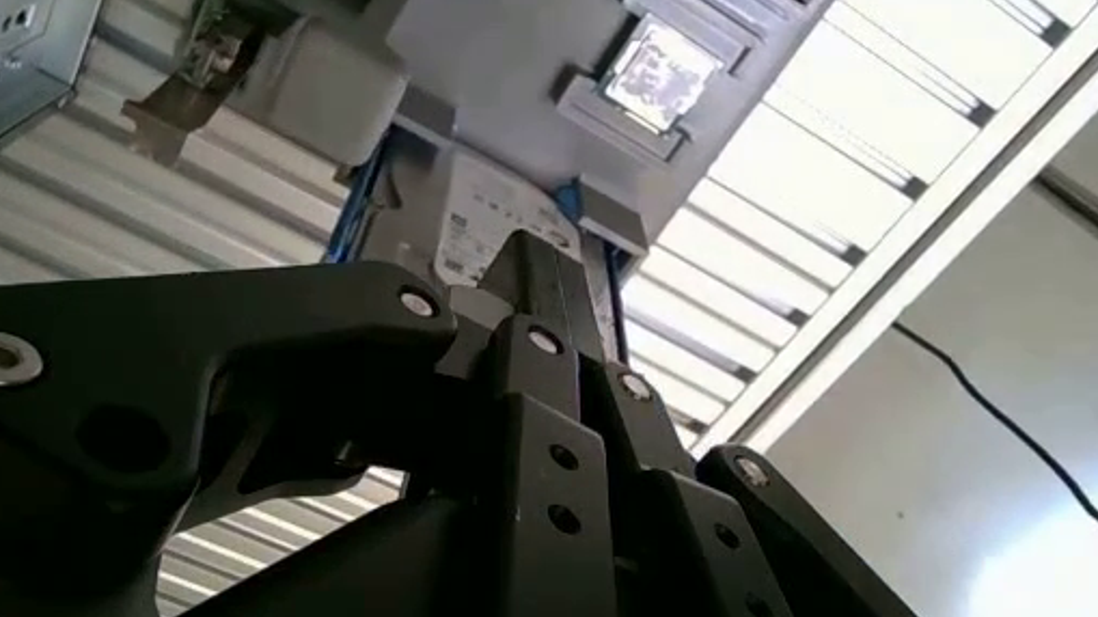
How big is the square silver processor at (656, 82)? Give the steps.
True size: about 3.6 cm
Opposite edges: (633, 117), (686, 38)
Apparent size = sqrt((686 - 633)^2 + (117 - 38)^2) = 95 px
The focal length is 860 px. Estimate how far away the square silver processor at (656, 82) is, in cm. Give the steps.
Depth = focal length * true size / apparent size = 860 * 3.6 / 95 = 32.6 cm
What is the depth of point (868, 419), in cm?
147.7
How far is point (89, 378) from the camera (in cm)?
7.3
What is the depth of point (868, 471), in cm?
154.4
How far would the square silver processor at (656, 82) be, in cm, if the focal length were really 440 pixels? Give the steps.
Depth = focal length * true size / apparent size = 440 * 3.6 / 95 = 16.7 cm
